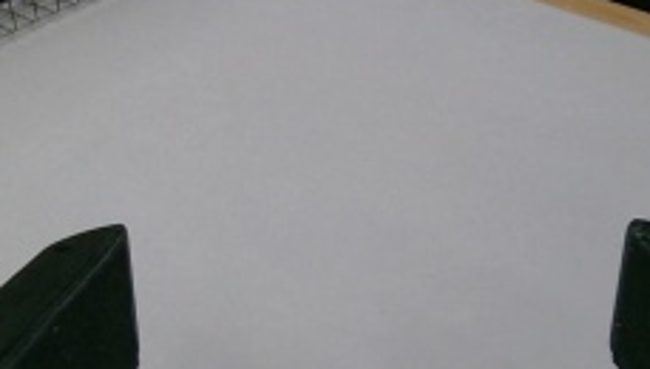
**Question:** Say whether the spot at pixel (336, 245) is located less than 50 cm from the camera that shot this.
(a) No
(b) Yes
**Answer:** (b) Yes

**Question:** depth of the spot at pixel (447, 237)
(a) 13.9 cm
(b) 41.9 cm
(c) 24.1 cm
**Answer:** (c) 24.1 cm

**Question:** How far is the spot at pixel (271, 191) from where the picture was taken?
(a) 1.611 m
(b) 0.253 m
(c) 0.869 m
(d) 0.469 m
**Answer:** (b) 0.253 m

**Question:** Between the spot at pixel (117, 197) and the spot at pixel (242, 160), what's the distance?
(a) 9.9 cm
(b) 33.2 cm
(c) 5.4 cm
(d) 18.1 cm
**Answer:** (c) 5.4 cm

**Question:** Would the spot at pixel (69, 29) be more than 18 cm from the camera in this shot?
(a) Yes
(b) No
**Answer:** (a) Yes

